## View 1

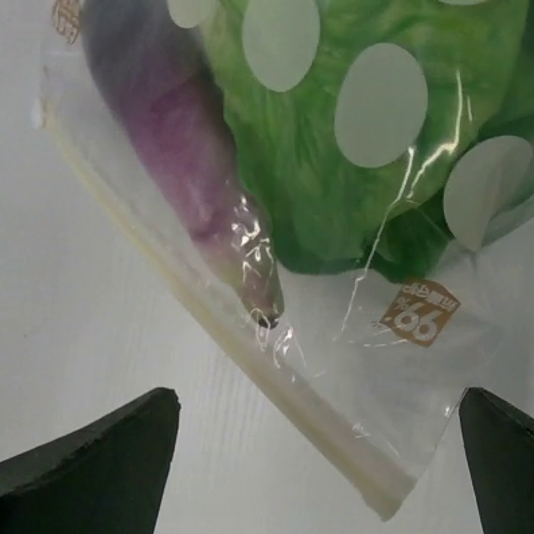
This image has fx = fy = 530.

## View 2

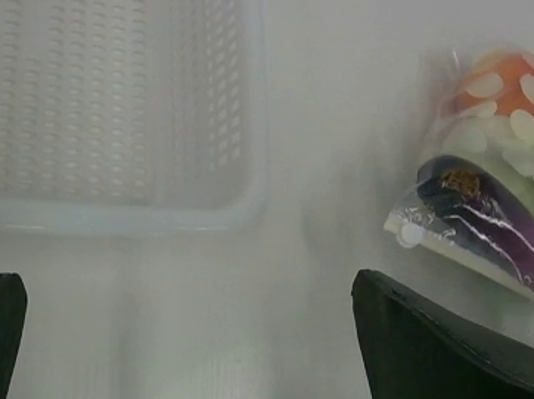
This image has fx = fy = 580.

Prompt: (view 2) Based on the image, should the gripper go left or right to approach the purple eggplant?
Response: right

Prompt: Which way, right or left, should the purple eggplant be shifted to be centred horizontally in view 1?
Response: right

